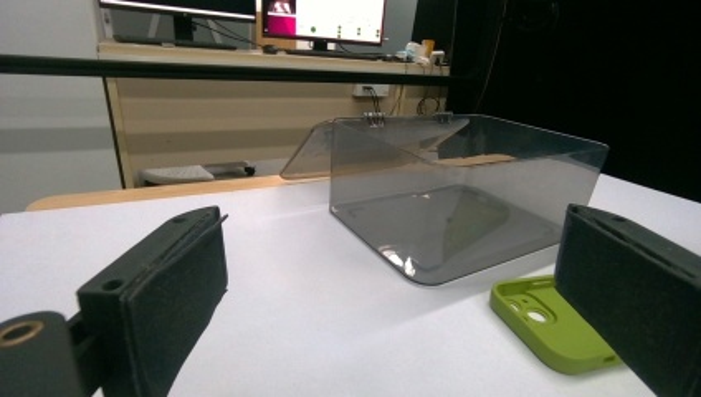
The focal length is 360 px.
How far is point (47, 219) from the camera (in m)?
0.328
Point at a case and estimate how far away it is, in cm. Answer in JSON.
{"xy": [548, 325], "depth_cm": 24.3}
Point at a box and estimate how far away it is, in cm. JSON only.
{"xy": [453, 199], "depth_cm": 24.8}
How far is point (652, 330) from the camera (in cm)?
6.8
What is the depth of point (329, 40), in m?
1.788
